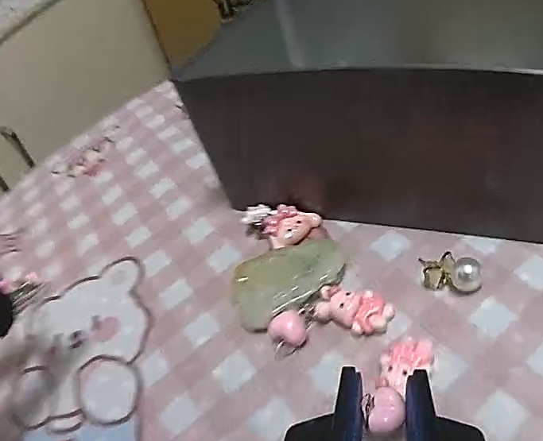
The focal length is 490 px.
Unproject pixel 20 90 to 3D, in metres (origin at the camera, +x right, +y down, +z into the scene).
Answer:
(-0.437, -0.222, 0.741)

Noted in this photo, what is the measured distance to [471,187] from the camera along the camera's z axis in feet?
0.495

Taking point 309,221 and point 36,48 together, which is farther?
point 36,48

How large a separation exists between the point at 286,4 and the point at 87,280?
16.2cm

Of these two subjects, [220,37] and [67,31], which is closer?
[220,37]

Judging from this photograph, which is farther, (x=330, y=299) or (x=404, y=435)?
(x=330, y=299)

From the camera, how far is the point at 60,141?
834 millimetres

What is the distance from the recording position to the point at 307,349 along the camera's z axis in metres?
0.155

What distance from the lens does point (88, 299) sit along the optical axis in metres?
0.211

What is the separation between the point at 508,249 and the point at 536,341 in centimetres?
3.8

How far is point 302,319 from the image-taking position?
0.525ft

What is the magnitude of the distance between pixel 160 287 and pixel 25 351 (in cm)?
7.6

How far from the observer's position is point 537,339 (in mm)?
129

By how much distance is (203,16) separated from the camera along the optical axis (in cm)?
98.0

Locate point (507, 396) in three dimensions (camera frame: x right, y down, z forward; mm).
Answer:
(65, 50, 120)

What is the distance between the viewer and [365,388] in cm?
13.8

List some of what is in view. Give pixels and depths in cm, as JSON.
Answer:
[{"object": "dark open metal box", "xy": [398, 102], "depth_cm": 14.1}, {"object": "pale green stone pendant", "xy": [287, 281], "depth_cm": 17.1}, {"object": "small pink charm", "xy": [386, 410], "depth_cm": 12.5}, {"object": "pearl earring", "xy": [458, 273], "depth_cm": 14.8}]
